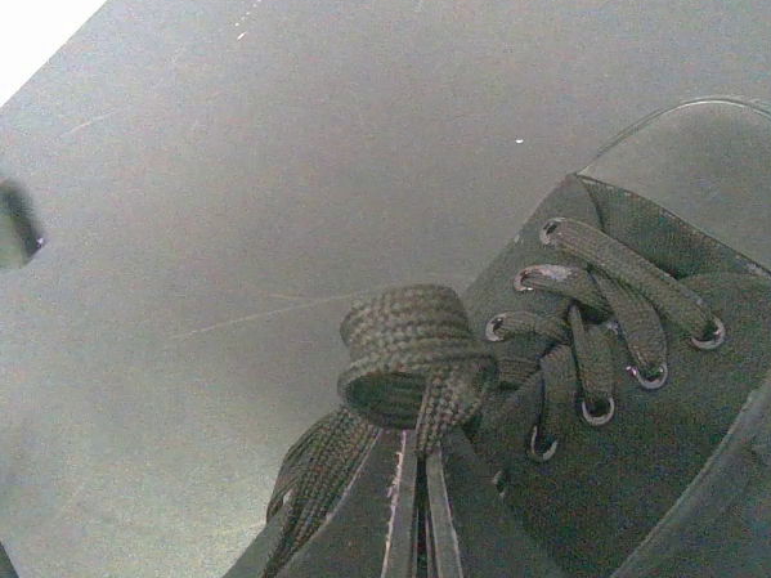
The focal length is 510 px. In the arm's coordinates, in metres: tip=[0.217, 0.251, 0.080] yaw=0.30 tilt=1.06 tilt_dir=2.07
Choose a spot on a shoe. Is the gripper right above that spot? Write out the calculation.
Shoe: at (622, 388)
Going straight down, the gripper lands at: (421, 446)
Offset right in the image ~ 0.039 m
Offset up in the image ~ 0.017 m
Image right, in the arm's axes = (cos(yaw), sin(yaw)) = (cos(0.30), sin(0.30)) = (0.955, 0.296)
Image up, in the arm's axes = (-sin(yaw), cos(yaw)) = (-0.296, 0.955)
Move = offset right * image right + offset up * image up = 0.039 * (0.955, 0.296) + 0.017 * (-0.296, 0.955) = (0.032, 0.028) m
New position = tip + move = (0.217, 0.251) + (0.032, 0.028) = (0.249, 0.279) m
Distance to move = sqrt(0.032**2 + 0.028**2) = 0.043 m
Lined up (within 0.02 m)? 0.043 >= 0.02, so no
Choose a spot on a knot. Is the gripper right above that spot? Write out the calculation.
Knot: at (418, 375)
Going straight down, the gripper lands at: (421, 446)
Offset right in the image ~ 0.003 m
Offset up in the image ~ 0.011 m
Image right, in the arm's axes = (cos(yaw), sin(yaw)) = (cos(0.30), sin(0.30)) = (0.955, 0.296)
Image up, in the arm's axes = (-sin(yaw), cos(yaw)) = (-0.296, 0.955)
Move = offset right * image right + offset up * image up = 0.003 * (0.955, 0.296) + 0.011 * (-0.296, 0.955) = (0.000, 0.011) m
New position = tip + move = (0.217, 0.251) + (0.000, 0.011) = (0.217, 0.262) m
Distance to move = sqrt(0.000**2 + 0.011**2) = 0.011 m
Lined up (within 0.02 m)? 0.011 < 0.02, so yes
